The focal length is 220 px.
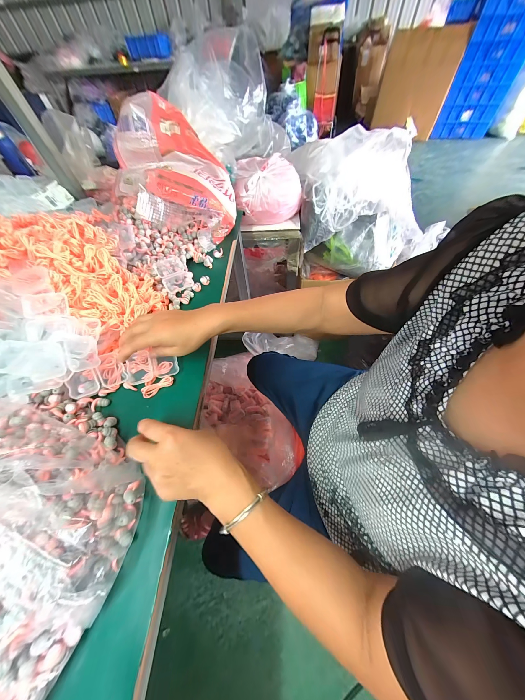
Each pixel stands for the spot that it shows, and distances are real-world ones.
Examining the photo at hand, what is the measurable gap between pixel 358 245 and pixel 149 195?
0.668 meters

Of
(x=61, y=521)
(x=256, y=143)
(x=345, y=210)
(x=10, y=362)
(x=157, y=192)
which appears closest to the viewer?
(x=61, y=521)

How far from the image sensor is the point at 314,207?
695 millimetres

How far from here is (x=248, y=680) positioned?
628 mm

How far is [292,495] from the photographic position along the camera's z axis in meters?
0.437

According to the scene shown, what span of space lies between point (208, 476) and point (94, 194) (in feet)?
2.852

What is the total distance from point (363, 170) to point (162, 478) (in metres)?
1.024

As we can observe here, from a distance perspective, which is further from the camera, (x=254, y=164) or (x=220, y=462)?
(x=254, y=164)

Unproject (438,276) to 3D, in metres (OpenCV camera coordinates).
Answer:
(0.183, -0.077, 0.232)

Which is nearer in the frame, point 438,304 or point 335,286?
point 438,304

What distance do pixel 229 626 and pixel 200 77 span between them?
5.553 ft

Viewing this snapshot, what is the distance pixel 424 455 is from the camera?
0.204m

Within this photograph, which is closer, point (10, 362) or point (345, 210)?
point (10, 362)

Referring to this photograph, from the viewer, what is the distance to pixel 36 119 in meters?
0.522

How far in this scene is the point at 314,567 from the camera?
208mm

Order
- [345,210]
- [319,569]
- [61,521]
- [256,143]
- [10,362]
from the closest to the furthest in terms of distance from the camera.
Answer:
[319,569]
[61,521]
[10,362]
[345,210]
[256,143]

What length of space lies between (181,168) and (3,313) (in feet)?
1.618

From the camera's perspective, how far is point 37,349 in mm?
319

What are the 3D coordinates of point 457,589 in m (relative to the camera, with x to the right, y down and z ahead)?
(0.135, 0.166, 0.155)

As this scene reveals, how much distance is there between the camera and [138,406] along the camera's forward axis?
0.347 meters

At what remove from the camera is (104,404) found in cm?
34.7

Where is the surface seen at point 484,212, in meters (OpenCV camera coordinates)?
(0.210, -0.129, 0.211)

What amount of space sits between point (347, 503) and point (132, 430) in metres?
0.320
